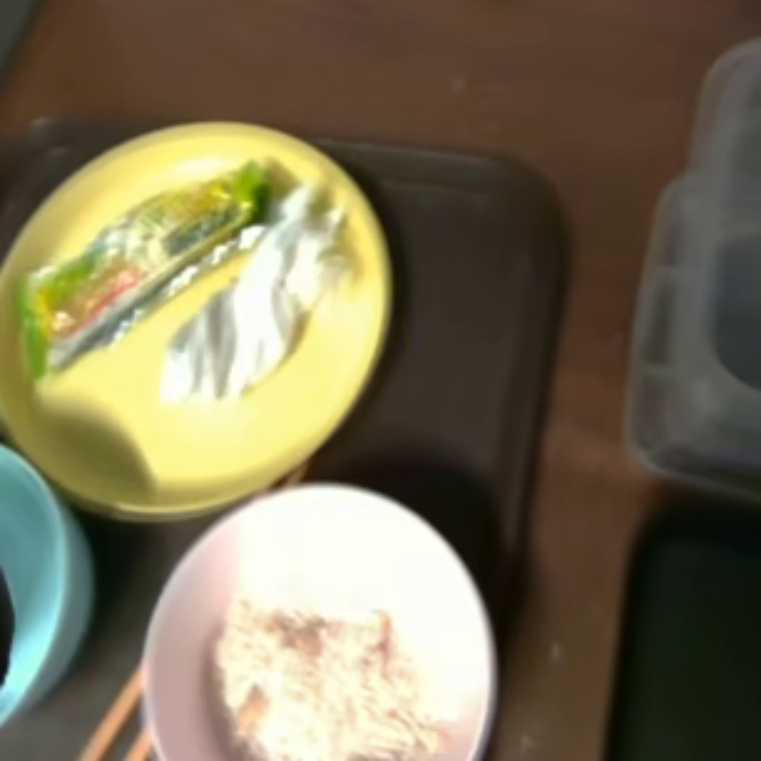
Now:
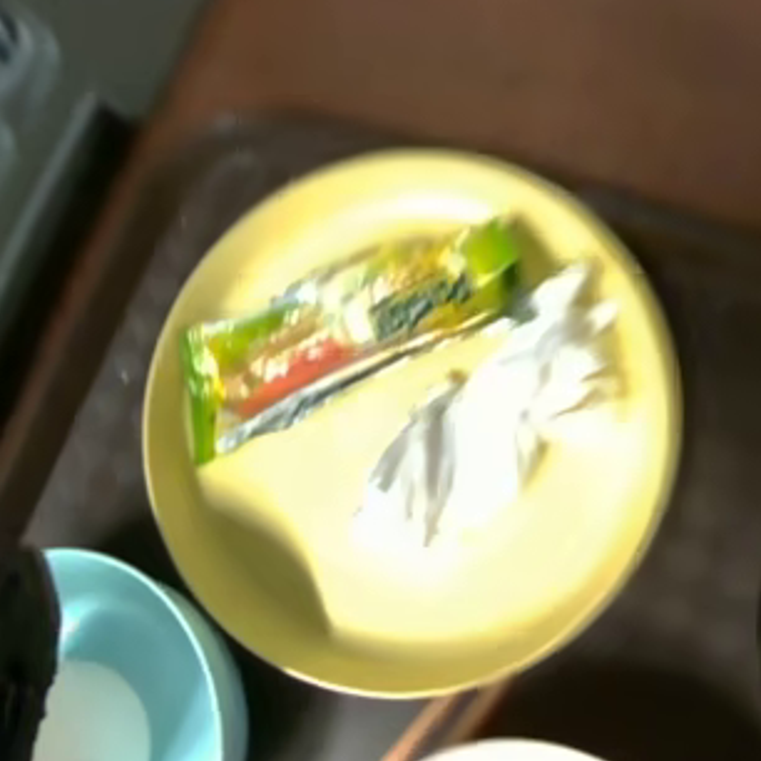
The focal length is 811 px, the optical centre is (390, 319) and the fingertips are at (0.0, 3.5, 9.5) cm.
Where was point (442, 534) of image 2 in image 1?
[231, 388]
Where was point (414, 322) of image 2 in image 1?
[196, 242]
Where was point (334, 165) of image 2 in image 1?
[128, 142]
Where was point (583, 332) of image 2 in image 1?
[318, 225]
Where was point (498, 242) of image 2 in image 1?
[253, 178]
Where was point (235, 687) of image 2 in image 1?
[79, 536]
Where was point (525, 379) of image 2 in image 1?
[276, 258]
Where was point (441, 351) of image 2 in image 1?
[220, 263]
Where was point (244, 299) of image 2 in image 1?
[64, 248]
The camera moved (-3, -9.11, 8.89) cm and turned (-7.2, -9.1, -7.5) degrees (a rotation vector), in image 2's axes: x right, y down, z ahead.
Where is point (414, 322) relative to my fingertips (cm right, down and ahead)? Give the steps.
Match in image 1: (196, 242)
Lens distortion: small
Without the rotation = (196, 242) rotated by (7.2, 9.1, 7.5) degrees = (344, 124)
Parallax in y = 124 - 322 = -198 px
Pixels from centre = 124 - 319 = -195 px
Depth = (focal length * move down - pixels from centre * move ahead) / parallax = (811 * (-9.11) - (-195) * 8.89) / (-198) = (-7388.21 - (-1733.55)) / (-198) = -5654.66 / (-198) = 28.6 cm
Right of the camera = (x - centre x) * depth / focal length = (414 - 390) * 28.6 / 811 = 0.8 cm
Down from the camera = (y - centre y) * depth / focal length = (322 - 319) * 28.6 / 811 = 0.1 cm
Offset = (right, down, depth) - fingertips = (0.8, 0.1, 28.6) - (0.0, 3.5, 9.5) = (0.8, -3.4, 19.1) cm
Between the fingers? no
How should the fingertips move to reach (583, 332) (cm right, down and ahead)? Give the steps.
Match in image 1: (318, 225)
Lens distortion: small
Without the rotation = (318, 225) rotated by (7.2, 9.1, 7.5) degrees = (467, 119)
Parallax in y = 119 - 332 = -213 px
Pixels from centre = 119 - 319 = -200 px
Depth = (focal length * move down - pixels from centre * move ahead) / parallax = (811 * (-9.11) - (-200) * 8.89) / (-213) = (-7388.21 - (-1778)) / (-213) = -5610.21 / (-213) = 26.3 cm
Right of the camera = (x - centre x) * depth / focal length = (583 - 390) * 26.3 / 811 = 6.3 cm
Down from the camera = (y - centre y) * depth / focal length = (332 - 319) * 26.3 / 811 = 0.4 cm
Offset = (right, down, depth) - fingertips = (6.3, 0.4, 26.3) - (0.0, 3.5, 9.5) = (6.3, -3.1, 16.8) cm
Between the fingers? no
